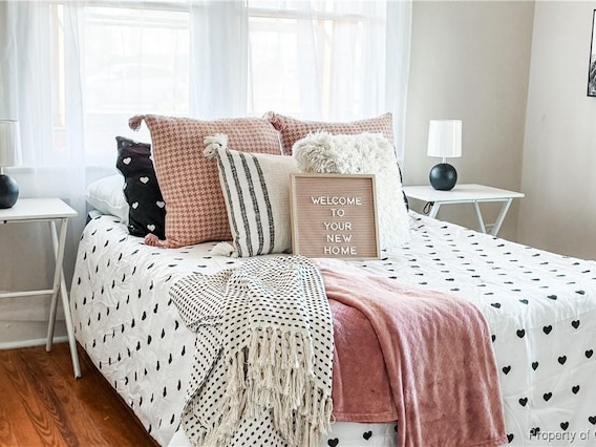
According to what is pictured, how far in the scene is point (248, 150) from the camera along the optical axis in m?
2.95

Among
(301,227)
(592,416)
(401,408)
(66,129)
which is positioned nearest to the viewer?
(401,408)

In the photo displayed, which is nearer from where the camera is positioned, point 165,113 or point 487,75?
point 165,113

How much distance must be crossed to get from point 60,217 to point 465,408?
1.67 m

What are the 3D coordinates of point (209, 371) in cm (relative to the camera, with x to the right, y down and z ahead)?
(-21, 36, 193)

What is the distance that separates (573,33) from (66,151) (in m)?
2.68

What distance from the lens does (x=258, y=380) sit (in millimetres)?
1857

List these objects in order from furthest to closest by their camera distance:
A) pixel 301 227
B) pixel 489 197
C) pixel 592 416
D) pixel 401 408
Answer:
pixel 489 197 → pixel 301 227 → pixel 592 416 → pixel 401 408

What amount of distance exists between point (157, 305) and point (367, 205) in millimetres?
881

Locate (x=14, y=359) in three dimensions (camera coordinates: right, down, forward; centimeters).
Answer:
(-115, 55, 325)

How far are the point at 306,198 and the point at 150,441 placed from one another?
0.96m

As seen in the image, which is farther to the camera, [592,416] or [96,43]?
[96,43]

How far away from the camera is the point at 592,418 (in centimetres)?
230

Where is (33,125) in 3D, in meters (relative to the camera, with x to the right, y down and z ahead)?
(-1.06, -0.39, 3.20)

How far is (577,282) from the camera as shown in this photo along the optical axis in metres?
2.39

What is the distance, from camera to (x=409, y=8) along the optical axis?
3.92 metres

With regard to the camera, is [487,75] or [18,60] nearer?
[18,60]

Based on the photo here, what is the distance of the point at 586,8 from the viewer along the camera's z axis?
4123 millimetres

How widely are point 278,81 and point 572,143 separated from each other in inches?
66.2

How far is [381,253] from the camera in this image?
281cm

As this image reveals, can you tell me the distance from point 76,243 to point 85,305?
44 centimetres

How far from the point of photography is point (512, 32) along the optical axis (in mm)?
4376

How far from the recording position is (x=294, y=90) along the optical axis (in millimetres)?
3731
